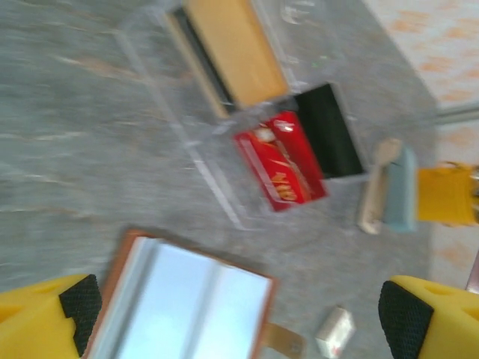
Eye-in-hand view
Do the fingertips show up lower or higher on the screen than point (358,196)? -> lower
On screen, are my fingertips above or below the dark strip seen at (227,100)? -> below
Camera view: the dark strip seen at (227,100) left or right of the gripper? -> left
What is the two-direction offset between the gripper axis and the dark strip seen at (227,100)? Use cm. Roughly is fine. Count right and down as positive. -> (-1, -3)
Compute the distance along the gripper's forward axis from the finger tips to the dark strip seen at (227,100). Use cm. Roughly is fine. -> 17
